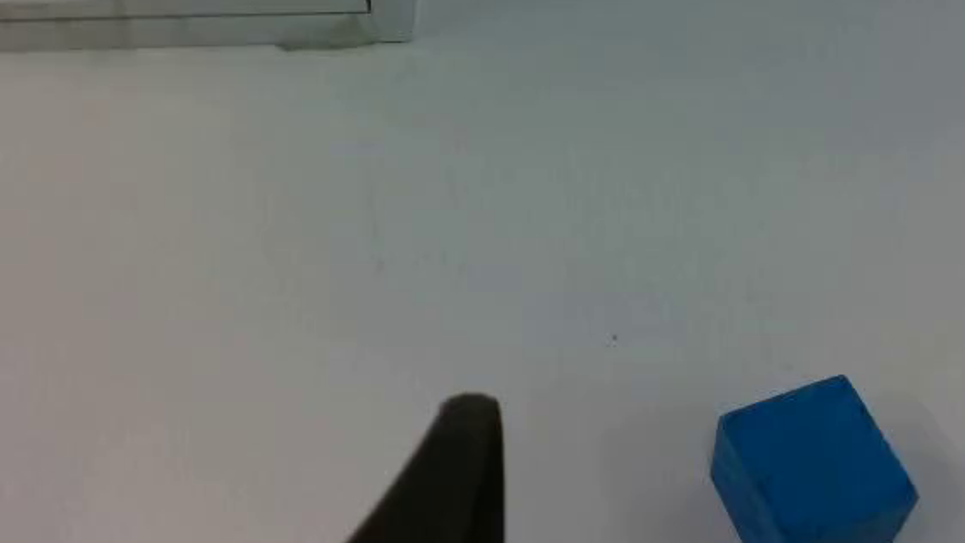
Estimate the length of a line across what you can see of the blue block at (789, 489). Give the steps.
True size ≈ 6.6 cm
Endpoints: (730, 518), (888, 441)
Size in the image = √((888 − 730)² + (518 − 441)²) = 176 px
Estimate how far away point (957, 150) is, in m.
0.49
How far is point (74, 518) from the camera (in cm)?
41.0
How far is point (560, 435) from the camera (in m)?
0.42
